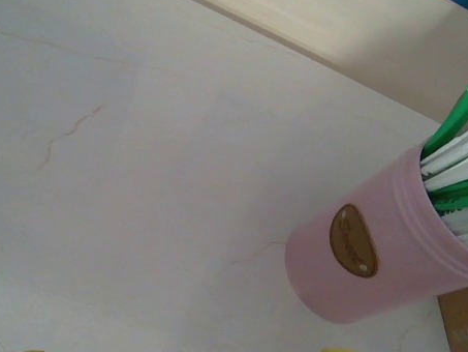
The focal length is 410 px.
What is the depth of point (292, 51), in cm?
53.2
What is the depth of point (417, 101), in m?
0.582
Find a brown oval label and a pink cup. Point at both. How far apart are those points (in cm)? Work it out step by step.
Brown oval label: at (352, 240), depth ≈ 30.4 cm
Pink cup: at (383, 283), depth ≈ 29.6 cm
Gap across the image ≈ 3.6 cm
Depth gap = 30.4 − 29.6 = 0.8 cm
Straight-line distance = √(gap across the image² + depth gap²) = √(3.6² + 0.8²) = 3.7 cm
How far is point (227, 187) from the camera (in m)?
0.398
